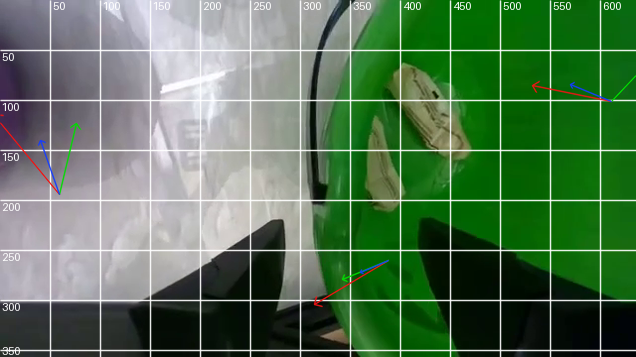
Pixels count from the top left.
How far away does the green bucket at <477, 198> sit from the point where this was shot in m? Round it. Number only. 0.20
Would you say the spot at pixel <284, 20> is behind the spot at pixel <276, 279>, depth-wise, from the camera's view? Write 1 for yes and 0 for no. 1
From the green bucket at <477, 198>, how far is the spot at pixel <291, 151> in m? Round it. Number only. 0.12
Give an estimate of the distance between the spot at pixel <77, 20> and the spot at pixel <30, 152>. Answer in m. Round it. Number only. 0.08
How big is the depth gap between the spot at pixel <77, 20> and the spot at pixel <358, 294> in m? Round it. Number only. 0.08
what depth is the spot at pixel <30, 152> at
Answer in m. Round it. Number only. 0.18
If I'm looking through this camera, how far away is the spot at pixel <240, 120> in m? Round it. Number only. 0.20
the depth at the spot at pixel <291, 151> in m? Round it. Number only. 0.21
